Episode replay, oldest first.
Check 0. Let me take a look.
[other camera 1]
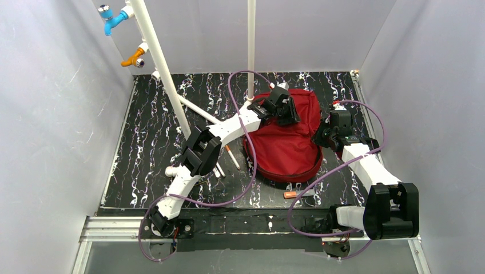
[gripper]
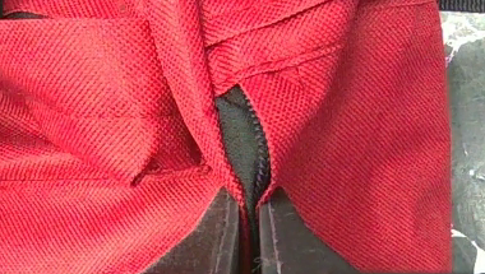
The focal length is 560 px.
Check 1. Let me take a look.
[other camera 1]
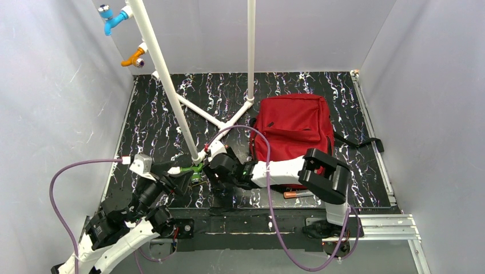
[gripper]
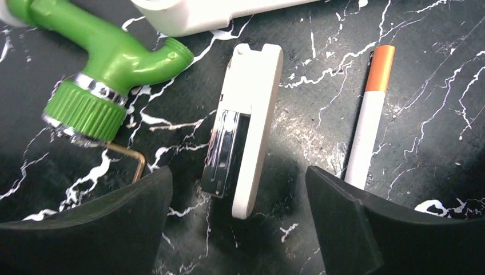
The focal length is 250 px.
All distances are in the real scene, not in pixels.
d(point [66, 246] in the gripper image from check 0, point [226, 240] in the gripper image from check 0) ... 78 millimetres
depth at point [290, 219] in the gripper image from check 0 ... 114 millimetres
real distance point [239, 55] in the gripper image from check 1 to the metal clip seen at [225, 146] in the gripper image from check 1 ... 54 millimetres
